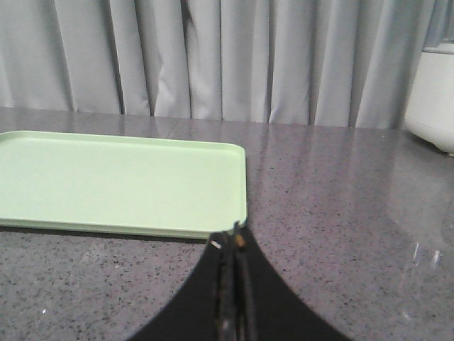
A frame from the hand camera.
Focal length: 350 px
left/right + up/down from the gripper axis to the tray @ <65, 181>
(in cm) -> 19.0 cm to the left, 9.4 cm down
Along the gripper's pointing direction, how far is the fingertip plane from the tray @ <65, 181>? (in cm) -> roughly 27.6 cm
